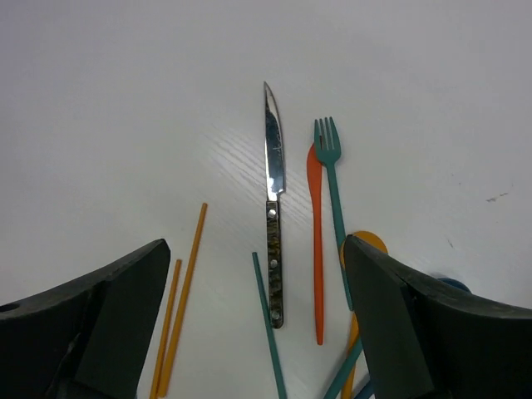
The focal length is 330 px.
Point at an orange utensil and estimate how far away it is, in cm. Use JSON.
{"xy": [312, 164], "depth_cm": 30.7}
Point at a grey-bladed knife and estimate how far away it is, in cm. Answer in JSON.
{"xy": [274, 133], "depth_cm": 31.6}
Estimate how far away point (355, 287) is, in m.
0.129
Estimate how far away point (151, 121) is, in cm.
35.0
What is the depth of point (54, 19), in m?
0.400
